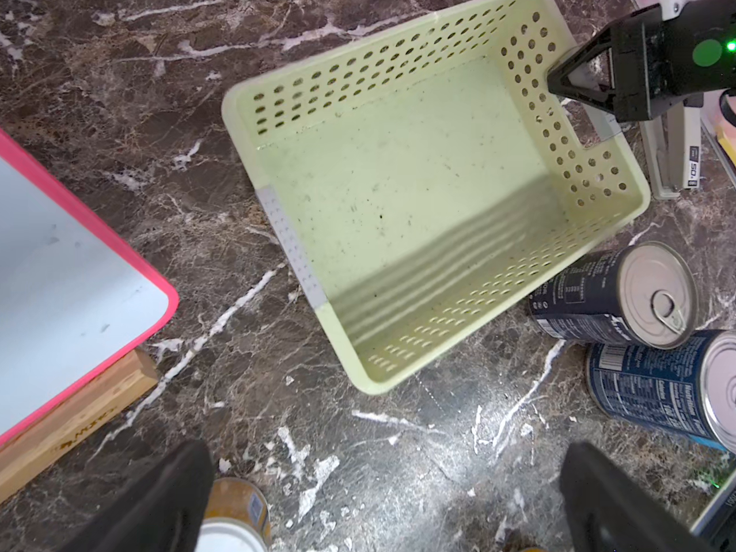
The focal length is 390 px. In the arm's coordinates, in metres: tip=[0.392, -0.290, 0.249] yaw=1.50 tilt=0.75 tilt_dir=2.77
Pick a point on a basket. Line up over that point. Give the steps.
Basket: pixel (421, 175)
Going straight down, the gripper lands at: (309, 379)
Gap right in the image ≈ 0.095 m
Gap up in the image ≈ 0.170 m
Image right, in the arm's axes = (cos(yaw), sin(yaw)) = (cos(1.50), sin(1.50)) = (0.071, 0.997)
Image up, in the arm's axes = (-sin(yaw), cos(yaw)) = (-0.997, 0.071)
Move = gap right × image right + gap up × image up = 0.095 × (0.071, 0.997) + 0.170 × (-0.997, 0.071) = (-0.163, 0.107) m
Target = tip + move = (0.392, -0.290) + (-0.163, 0.107) = (0.229, -0.183) m
Distance to move = √((-0.163)² + 0.107²) = 0.195 m
Lined up already (within 0.02 m)? 0.195 ≥ 0.02, so no
